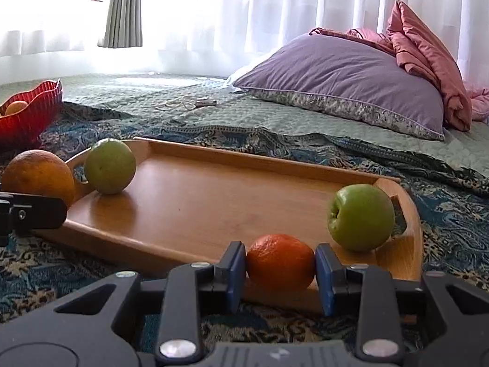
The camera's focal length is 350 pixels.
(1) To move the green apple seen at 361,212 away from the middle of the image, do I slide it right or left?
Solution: Right
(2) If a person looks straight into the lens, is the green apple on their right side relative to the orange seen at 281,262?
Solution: No
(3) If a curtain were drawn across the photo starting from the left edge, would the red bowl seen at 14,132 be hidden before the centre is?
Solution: Yes
